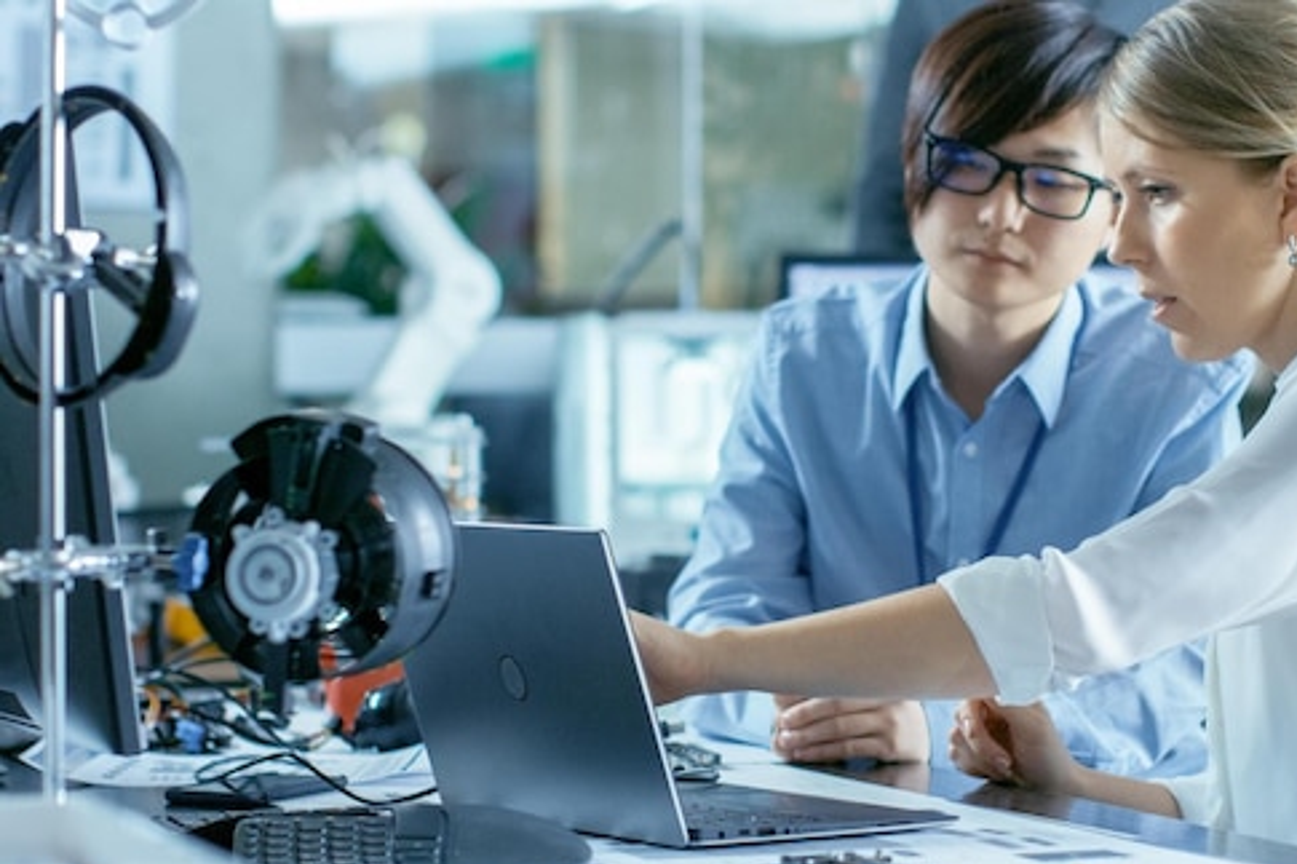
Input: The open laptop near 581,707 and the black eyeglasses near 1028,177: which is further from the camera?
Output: The more distant is the black eyeglasses.
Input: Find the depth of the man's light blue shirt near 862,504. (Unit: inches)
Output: Estimated at 117.3 inches.
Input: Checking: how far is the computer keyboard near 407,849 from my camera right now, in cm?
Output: Somewhere near 205.2 centimetres.
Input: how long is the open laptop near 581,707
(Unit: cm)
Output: 30.0 centimetres end to end.
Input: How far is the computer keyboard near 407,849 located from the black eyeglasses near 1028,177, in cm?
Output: I'd say 105.1 centimetres.
